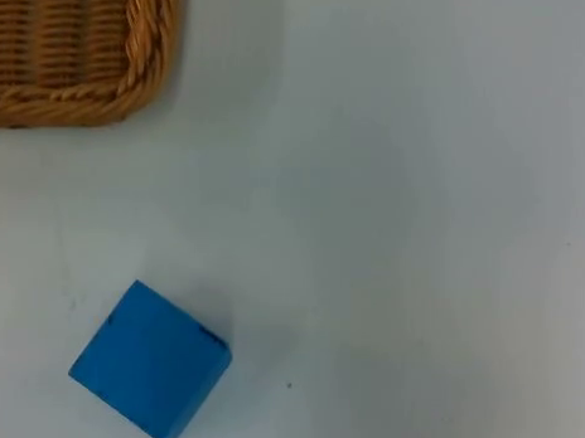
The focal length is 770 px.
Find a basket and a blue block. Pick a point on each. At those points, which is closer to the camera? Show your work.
Basket: at (9, 47), depth ≈ 39.6 cm
Blue block: at (151, 361), depth ≈ 32.6 cm
Comparison: 32.6 < 39.6
Answer: blue block
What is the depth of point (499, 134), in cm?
38.3
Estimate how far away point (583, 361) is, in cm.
35.5
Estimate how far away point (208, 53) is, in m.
0.407
